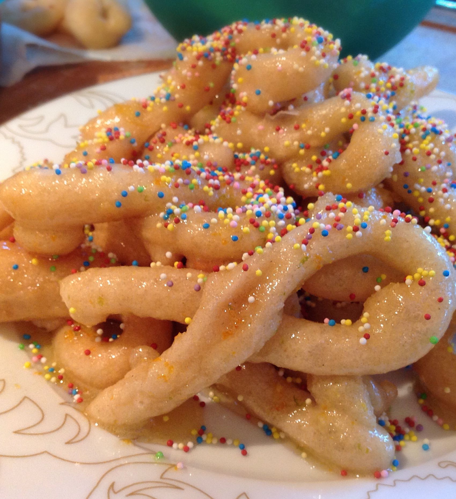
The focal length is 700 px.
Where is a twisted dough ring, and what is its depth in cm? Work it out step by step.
Position in the image: (271, 289)
Edge pixels: (91, 405), (450, 277)
Apparent span = √((450 − 91)² + (405 − 277)²) = 381 px
Actual span ≈ 8.7 cm
Depth = focal length × actual span ÷ apparent span = 700 × 8.7 ÷ 381 = 16.0 cm
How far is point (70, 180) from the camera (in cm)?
16.7
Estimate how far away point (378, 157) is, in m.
0.18
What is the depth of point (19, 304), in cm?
17.9
